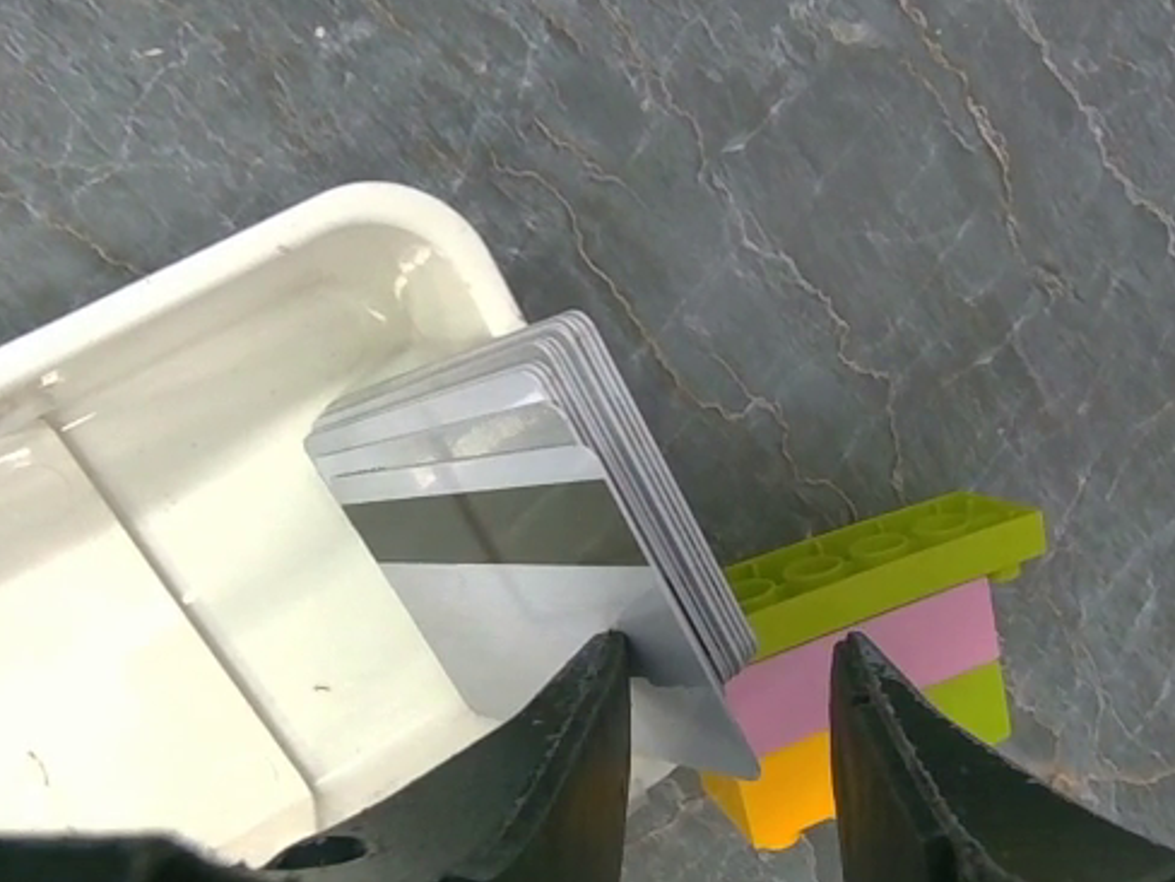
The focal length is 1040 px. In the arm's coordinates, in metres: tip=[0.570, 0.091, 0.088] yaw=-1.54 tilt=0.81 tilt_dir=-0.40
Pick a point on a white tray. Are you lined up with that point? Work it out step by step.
White tray: at (68, 627)
Going straight down, the gripper lands at: (730, 650)
Gap right in the image: about -0.095 m
Gap up in the image: about -0.006 m, after correcting for the viewing angle (in raw pixels, the point is above the landing spot)
Image right, in the arm's axes = (cos(yaw), sin(yaw)) = (cos(-1.54), sin(-1.54)) = (0.031, -1.000)
Image up, in the arm's axes = (-sin(yaw), cos(yaw)) = (1.000, 0.031)
Move = gap right * image right + gap up * image up = -0.095 * (0.031, -1.000) + (-0.006) * (1.000, 0.031) = (-0.009, 0.095) m
Goal = tip + move = (0.570, 0.091) + (-0.009, 0.095) = (0.561, 0.186) m
Distance to move = sqrt((-0.009)^2 + 0.095^2) = 0.095 m
Lined up (within 0.02 m)? 0.095 >= 0.02, so no
